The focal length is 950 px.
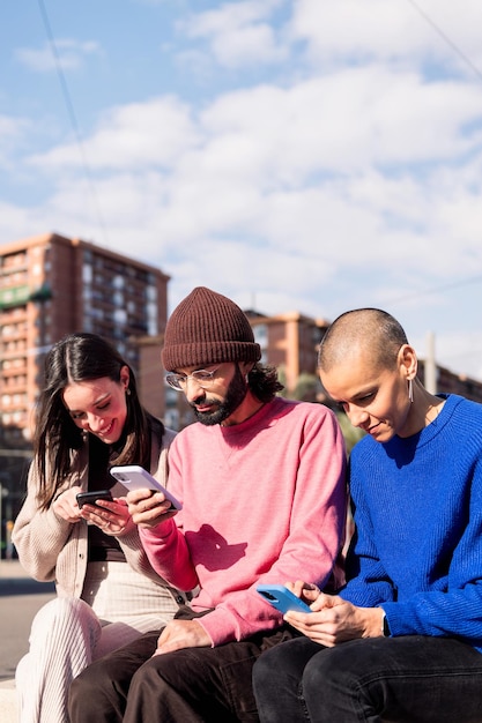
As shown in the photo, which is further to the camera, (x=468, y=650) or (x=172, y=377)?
(x=172, y=377)

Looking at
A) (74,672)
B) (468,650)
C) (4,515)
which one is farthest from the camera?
(4,515)

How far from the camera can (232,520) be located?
3152 millimetres

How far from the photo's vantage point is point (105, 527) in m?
3.45

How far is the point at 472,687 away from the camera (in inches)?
98.3

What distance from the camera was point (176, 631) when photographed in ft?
9.42

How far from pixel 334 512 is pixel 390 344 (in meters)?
0.63

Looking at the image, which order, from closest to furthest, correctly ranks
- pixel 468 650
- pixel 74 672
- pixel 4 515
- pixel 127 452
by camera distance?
pixel 468 650
pixel 74 672
pixel 127 452
pixel 4 515

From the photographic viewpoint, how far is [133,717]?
2.62 m

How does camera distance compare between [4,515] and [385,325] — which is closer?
[385,325]

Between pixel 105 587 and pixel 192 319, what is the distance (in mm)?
1153

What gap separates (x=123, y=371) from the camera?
3975 millimetres

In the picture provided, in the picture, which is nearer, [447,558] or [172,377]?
[447,558]

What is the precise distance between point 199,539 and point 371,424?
81cm

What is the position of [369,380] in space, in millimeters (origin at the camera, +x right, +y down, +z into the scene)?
(369, 55, 2725)

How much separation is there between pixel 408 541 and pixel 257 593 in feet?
1.65

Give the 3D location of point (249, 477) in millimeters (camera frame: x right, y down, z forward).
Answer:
(27, 390, 3180)

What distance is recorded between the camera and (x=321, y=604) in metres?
2.62

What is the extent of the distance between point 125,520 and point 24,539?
56 centimetres

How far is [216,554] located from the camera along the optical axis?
10.4 feet

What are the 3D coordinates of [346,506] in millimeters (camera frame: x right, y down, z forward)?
(349, 481, 3145)

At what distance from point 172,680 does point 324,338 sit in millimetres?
1080

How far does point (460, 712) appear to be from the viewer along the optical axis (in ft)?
8.14
